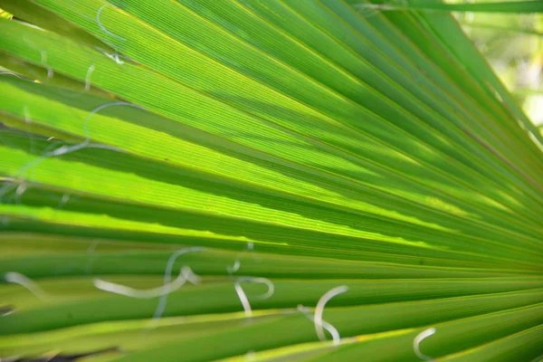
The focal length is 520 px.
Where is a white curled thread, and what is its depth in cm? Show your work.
Position in the image: (149, 291)
Endpoints: (96, 287), (197, 280)
Span in the image = √((197 − 96)² + (287 − 280)²) = 101 px
Physical span ≈ 6.5 cm
Depth = focal length × physical span / span in the image = 520 × 6.5 / 101 = 33.5 cm
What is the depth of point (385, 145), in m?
0.445
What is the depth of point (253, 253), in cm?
38.1
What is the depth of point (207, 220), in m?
0.377
